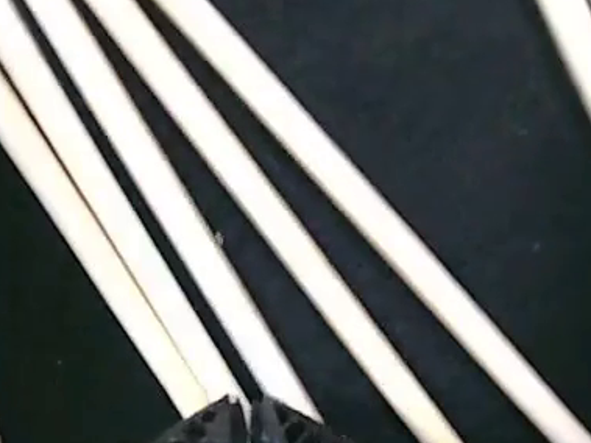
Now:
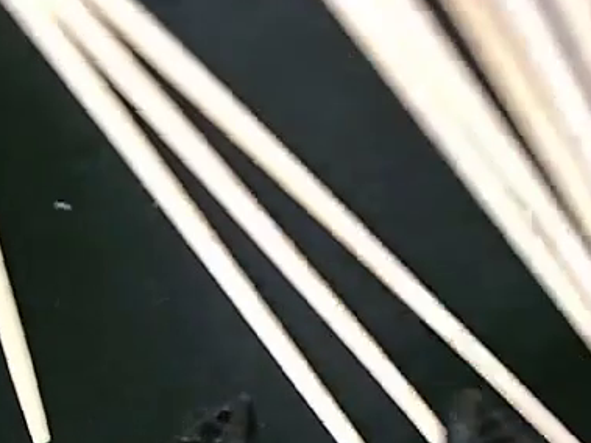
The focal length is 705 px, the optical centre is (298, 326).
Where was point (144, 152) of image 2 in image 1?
[229, 160]
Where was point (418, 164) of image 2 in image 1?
out of view
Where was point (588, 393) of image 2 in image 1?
out of view
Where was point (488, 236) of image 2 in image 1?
out of view
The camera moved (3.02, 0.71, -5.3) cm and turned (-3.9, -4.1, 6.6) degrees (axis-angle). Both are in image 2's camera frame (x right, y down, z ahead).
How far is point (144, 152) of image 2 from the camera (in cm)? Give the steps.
Match in image 1: (229, 160)
Lens distortion: small
With the camera's turn undone = (229, 160) rotated by (3.9, 4.1, -6.6) degrees = (257, 116)
Parallax in x = 257 - 144 = 113 px
Pixels from centre = 257 - 298 = -41 px
Depth = (focal length × move right - pixels from centre × move ahead) / parallax = (705 × 3.02 - (-41) × (-5.3)) / 113 = (2129.1 - 217.3) / 113 = 1911.8 / 113 = 16.9 cm
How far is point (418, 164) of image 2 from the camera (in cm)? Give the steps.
Match in image 1: out of view, so can't triangulate
Depth by eye ≈ 16.9 cm
